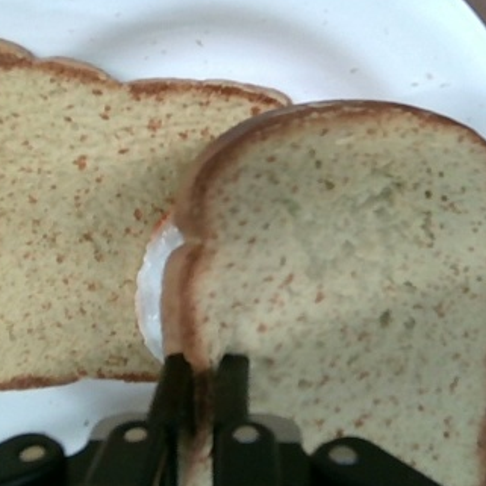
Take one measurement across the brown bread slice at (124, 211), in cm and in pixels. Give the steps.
Actual size ≈ 10.4 cm
Edge pixels: (114, 379), (132, 82)
Size in pixels = √((132 − 114)² + (379 − 82)²) = 298 px
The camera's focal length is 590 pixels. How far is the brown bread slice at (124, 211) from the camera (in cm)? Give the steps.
Distance from the camera = focal length × actual size / size in pixels = 590 × 10.4 / 298 = 20.6 cm
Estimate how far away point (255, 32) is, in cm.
19.8
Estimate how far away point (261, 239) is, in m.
0.153
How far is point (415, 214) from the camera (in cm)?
16.5
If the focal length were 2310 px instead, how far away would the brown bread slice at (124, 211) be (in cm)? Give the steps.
Distance from the camera = focal length × actual size / size in pixels = 2310 × 10.4 / 298 = 80.6 cm
